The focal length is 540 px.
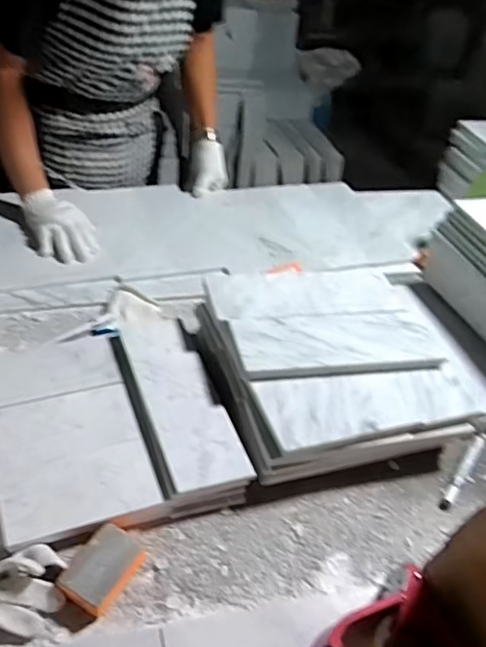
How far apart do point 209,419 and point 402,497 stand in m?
0.287

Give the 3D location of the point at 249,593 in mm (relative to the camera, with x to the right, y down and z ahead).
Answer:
(8, 320, 602)

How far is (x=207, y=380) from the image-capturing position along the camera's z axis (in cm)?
77.2

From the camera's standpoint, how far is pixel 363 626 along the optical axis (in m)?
0.561

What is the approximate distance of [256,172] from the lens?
224.5cm

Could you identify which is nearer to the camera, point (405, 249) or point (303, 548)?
point (303, 548)

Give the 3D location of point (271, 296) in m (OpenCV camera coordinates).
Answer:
(0.040, -0.036, 0.847)

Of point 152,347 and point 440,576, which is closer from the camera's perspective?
point 440,576

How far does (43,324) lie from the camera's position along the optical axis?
88.7 cm

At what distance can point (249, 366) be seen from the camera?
73.3 centimetres

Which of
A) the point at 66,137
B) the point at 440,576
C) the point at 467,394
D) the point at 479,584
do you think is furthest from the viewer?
the point at 66,137

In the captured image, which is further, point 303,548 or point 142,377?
point 142,377

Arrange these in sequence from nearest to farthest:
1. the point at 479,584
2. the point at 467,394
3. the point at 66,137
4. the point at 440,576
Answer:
the point at 479,584 < the point at 440,576 < the point at 467,394 < the point at 66,137

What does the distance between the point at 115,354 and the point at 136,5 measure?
0.618m

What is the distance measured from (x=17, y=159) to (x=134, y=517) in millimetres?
734

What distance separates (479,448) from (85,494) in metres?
0.570

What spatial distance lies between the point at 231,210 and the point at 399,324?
20.45 inches

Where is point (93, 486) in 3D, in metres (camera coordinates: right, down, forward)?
(-0.182, 0.200, 0.622)

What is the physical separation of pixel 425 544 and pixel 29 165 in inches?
36.48

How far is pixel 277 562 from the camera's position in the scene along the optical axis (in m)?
0.634

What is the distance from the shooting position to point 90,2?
948 mm

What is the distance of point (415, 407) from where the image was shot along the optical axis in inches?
29.67

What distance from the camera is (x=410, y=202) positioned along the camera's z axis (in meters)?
1.343
